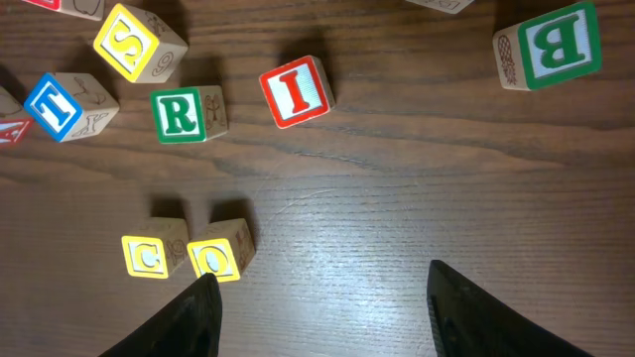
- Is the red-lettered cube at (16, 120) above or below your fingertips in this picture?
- The red-lettered cube at (16, 120) appears above the fingertips in the picture.
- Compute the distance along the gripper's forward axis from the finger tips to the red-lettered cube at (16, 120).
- Close to 138 millimeters.
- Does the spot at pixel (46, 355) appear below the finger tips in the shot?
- Yep.
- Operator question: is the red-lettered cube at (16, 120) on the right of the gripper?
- nope
